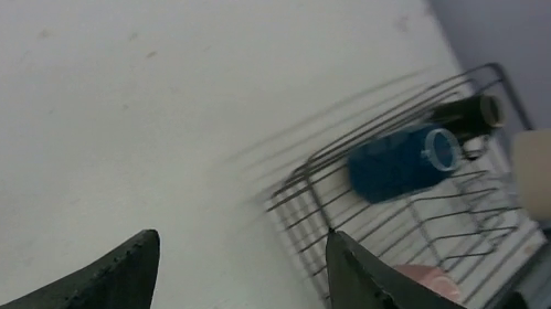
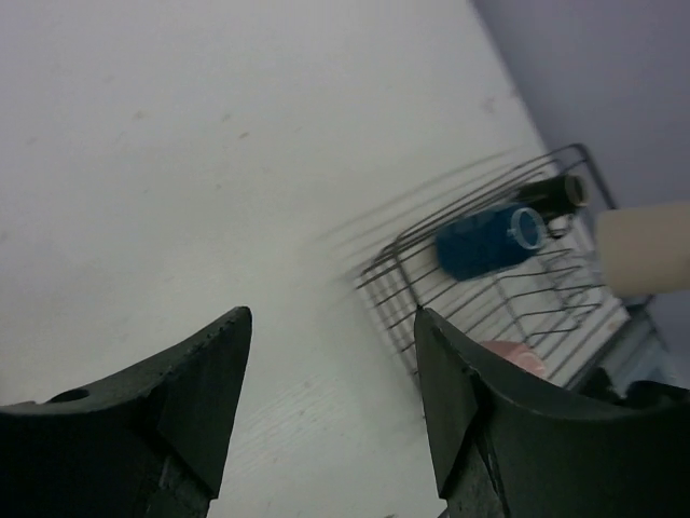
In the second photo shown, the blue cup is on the right.
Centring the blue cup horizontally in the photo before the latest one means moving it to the left.
